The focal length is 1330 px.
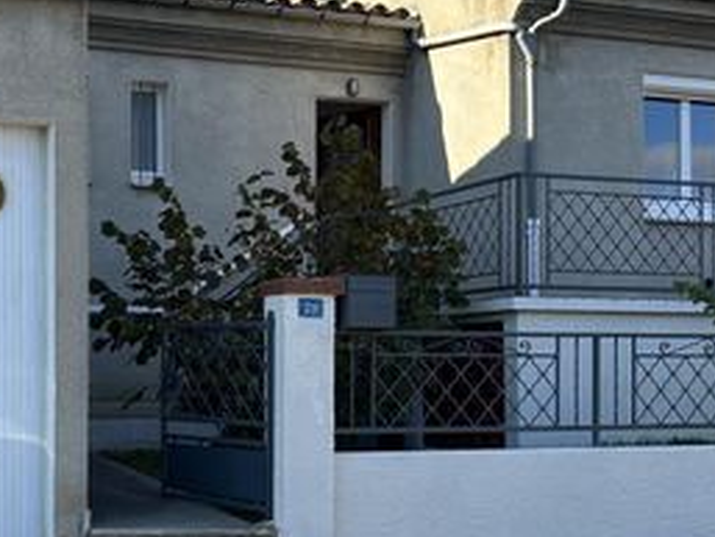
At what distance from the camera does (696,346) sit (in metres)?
11.1

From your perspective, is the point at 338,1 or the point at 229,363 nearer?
the point at 229,363

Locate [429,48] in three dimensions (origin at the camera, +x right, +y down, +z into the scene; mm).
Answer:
(664, -2074, 12836)

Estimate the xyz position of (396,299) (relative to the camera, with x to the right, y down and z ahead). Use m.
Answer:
(0.24, 0.20, 8.71)

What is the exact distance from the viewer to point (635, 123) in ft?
40.7

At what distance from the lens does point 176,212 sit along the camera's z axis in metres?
9.08

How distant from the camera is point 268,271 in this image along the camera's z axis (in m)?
9.11

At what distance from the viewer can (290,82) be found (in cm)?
1284

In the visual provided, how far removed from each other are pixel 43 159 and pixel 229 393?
6.36 feet

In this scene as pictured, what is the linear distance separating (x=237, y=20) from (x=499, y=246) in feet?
10.6

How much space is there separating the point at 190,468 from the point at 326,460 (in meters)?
1.26

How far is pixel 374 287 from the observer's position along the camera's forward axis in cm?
800

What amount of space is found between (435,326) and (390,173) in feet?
13.7

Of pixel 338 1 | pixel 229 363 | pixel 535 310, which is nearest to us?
pixel 229 363

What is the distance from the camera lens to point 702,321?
11.5 meters

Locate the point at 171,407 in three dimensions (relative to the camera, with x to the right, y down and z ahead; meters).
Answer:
(-1.26, 0.94, 8.87)

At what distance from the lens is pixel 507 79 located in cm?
1194

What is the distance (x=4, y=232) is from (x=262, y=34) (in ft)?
18.9

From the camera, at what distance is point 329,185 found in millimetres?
9441

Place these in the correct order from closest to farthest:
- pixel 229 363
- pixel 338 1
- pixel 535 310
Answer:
pixel 229 363, pixel 535 310, pixel 338 1

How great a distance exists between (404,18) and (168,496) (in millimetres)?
5980
